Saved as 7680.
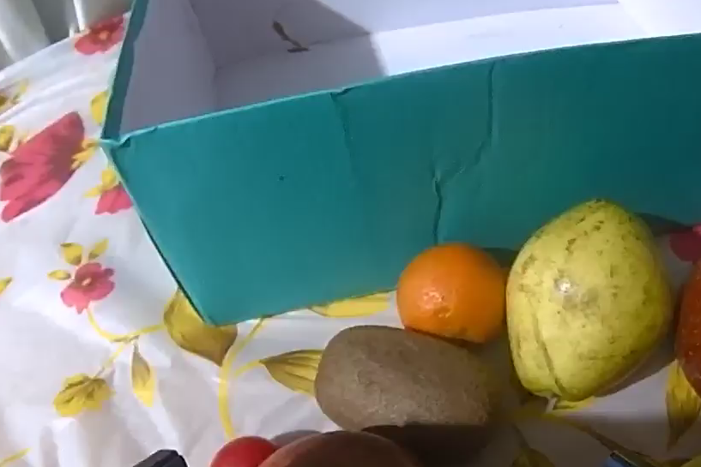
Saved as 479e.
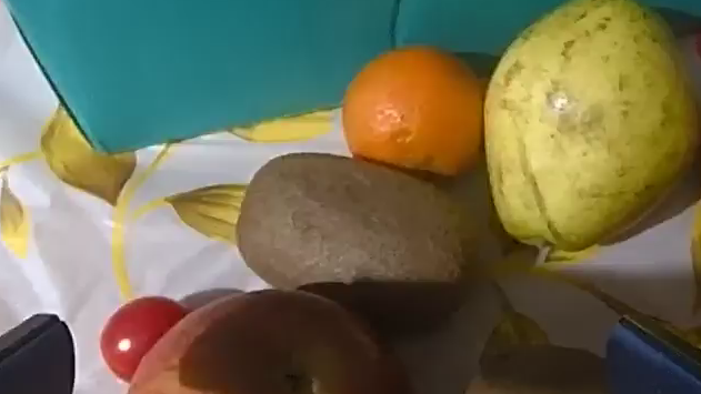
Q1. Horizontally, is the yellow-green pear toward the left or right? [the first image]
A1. Right

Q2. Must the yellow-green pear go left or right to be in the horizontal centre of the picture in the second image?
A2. Left

